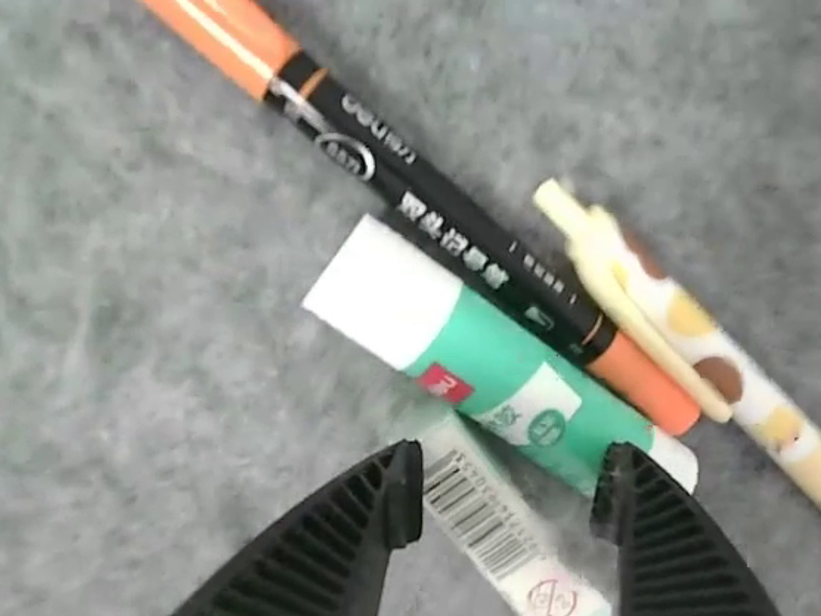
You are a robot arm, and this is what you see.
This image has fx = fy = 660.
Physically, the barcode label is about 1 inch in length.
